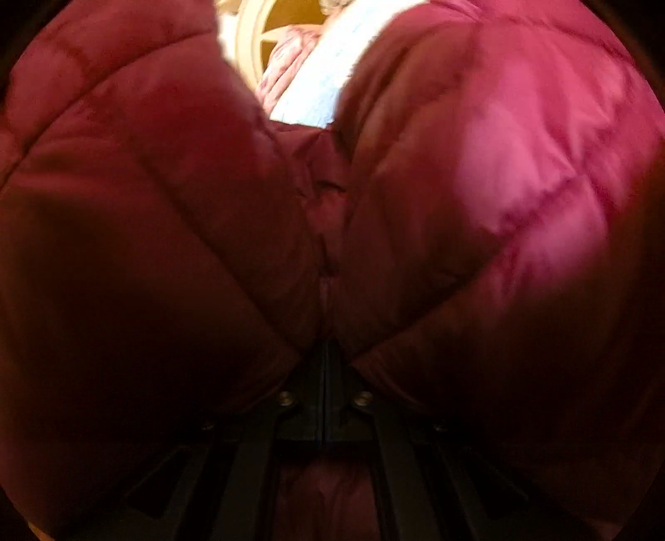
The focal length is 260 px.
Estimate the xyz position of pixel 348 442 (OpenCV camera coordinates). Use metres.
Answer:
(0.006, 0.046, 0.065)

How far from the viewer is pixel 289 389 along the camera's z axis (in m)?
0.09

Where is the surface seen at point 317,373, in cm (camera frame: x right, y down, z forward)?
(-0.3, 3.3, 9.2)

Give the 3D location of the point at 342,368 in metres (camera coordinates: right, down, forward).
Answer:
(0.006, 0.032, 0.094)

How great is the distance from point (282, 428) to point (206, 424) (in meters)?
0.03

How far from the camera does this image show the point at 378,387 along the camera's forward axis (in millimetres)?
85

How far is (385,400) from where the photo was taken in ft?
0.25

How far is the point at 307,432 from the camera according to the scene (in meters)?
0.07

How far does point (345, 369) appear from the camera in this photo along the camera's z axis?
9.4 cm

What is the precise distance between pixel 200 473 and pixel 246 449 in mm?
15

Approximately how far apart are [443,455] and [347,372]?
0.05 metres

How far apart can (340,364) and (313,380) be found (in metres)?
0.01

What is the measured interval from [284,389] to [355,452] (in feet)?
0.11

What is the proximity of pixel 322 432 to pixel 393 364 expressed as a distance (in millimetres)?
32

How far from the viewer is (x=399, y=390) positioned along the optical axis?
8.0cm

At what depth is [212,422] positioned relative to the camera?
68 mm

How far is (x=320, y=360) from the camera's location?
3.89 inches

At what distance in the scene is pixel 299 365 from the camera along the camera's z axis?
0.315 feet
